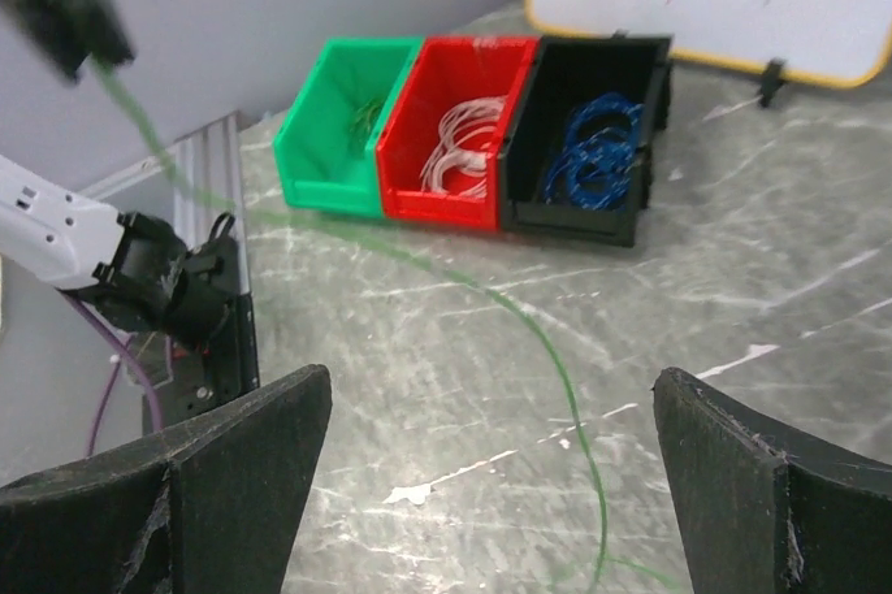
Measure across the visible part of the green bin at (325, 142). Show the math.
Actual size ≈ 18.5 cm
Opposite edges: (322, 209), (360, 39)
Apparent size = √((360 − 322)² + (209 − 39)²) = 174 px
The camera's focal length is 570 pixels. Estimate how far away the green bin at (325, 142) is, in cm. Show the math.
Depth = focal length × actual size ÷ apparent size = 570 × 18.5 ÷ 174 = 60.6 cm
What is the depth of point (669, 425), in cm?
13.3
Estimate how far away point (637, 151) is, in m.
0.438
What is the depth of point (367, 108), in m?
0.648
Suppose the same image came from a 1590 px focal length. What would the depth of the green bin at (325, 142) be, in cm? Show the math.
Depth = focal length × actual size ÷ apparent size = 1590 × 18.5 ÷ 174 = 169.1 cm
